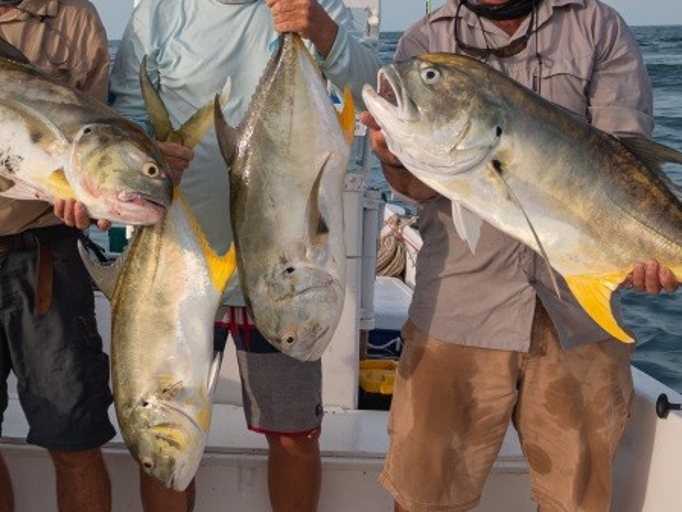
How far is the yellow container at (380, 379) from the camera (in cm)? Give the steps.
Endpoints: (358, 375), (396, 375)
Physical size ≈ 15.7 cm
Apparent size = 396 - 358 = 38 px
Focal length ≈ 980 px
Depth = focal length · physical size / apparent size = 980 · 15.7 / 38 = 404.9 cm
